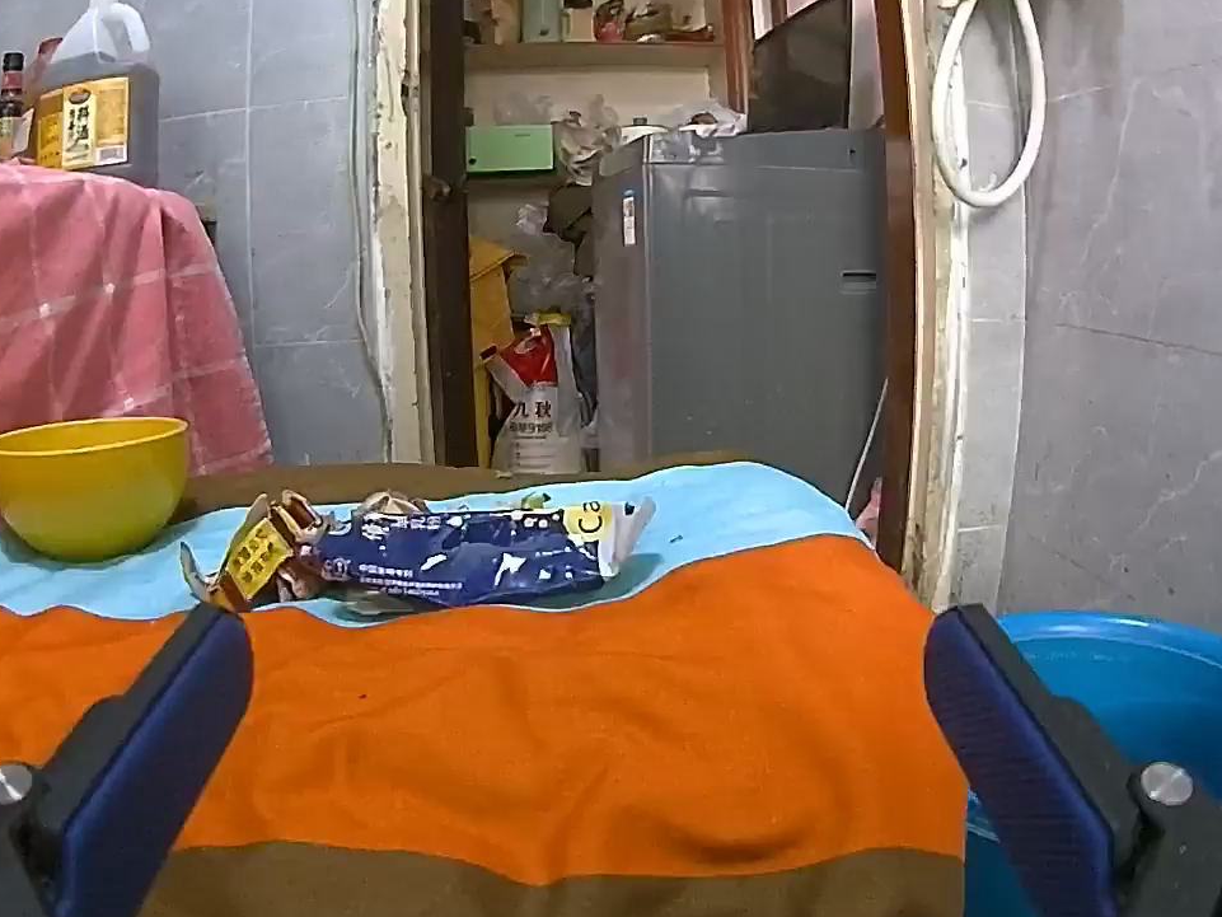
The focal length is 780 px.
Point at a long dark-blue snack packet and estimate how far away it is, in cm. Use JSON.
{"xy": [446, 558], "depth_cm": 32.1}
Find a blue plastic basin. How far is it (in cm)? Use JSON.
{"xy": [1202, 701], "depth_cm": 34.1}
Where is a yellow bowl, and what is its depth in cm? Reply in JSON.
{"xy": [85, 489], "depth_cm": 35.0}
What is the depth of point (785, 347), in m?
1.302
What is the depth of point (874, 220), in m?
1.276
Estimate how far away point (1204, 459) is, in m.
0.590
